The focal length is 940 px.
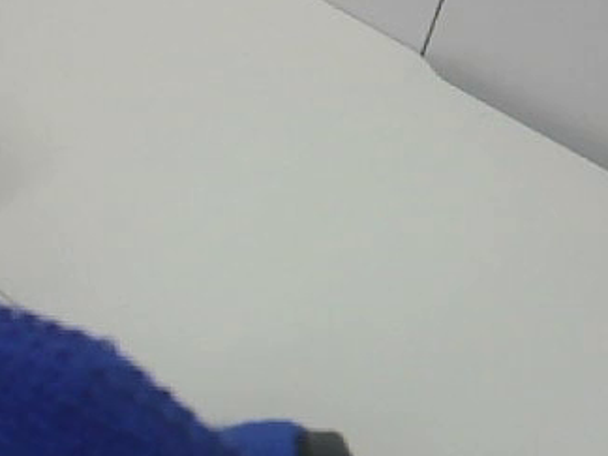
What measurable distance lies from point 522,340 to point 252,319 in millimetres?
229

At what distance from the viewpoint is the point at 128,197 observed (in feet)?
2.727

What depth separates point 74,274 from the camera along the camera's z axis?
29.71 inches

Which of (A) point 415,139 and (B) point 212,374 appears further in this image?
(A) point 415,139

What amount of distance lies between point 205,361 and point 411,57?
1.701 feet

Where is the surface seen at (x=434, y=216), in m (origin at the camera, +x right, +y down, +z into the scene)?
(0.123, -0.010, 0.892)

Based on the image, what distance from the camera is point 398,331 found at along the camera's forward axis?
773 millimetres

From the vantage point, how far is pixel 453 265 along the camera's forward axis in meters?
0.845

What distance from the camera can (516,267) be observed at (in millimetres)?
858

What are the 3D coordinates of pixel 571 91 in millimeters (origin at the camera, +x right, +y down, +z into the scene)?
(274, -140, 978)

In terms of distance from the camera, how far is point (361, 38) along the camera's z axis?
109.7cm

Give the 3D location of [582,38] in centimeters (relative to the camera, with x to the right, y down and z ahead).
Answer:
(27.3, -18.6, 94.0)

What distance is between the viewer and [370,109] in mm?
1004

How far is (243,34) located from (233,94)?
114mm

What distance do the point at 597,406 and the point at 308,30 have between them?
55.0 centimetres

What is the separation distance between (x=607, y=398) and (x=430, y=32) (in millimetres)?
456

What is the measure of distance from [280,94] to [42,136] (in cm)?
25.5

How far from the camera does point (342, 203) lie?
0.881m

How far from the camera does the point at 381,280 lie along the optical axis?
2.673 feet
